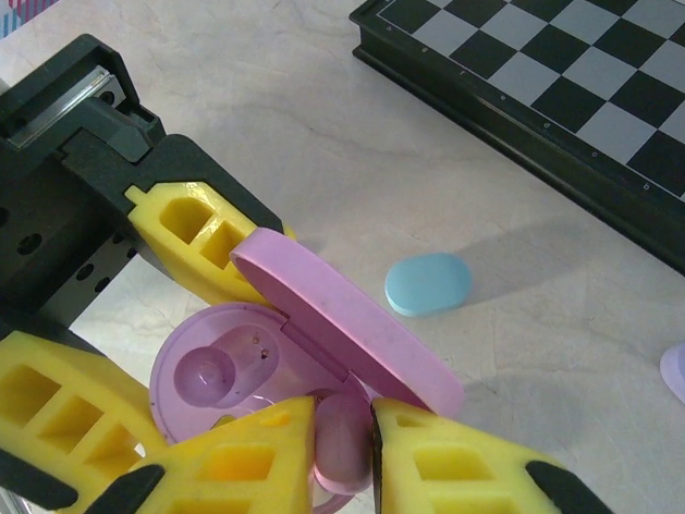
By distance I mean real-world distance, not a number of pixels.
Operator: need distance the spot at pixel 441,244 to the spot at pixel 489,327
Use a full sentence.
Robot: The spot at pixel 489,327 lies at a distance from the spot at pixel 441,244 of about 7.2 cm.
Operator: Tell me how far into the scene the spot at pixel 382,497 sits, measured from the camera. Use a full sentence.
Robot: From the lens, the spot at pixel 382,497 is about 7.5 cm away.
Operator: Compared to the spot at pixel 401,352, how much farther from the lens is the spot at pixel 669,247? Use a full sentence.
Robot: Along the optical axis, the spot at pixel 669,247 is offset behind the spot at pixel 401,352 by 22.6 cm.
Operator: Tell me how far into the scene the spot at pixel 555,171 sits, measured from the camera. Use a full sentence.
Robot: The spot at pixel 555,171 is at a depth of 33.2 cm.
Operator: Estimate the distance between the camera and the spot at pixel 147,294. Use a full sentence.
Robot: Along the camera's viewing axis, the spot at pixel 147,294 is 34.2 cm out.
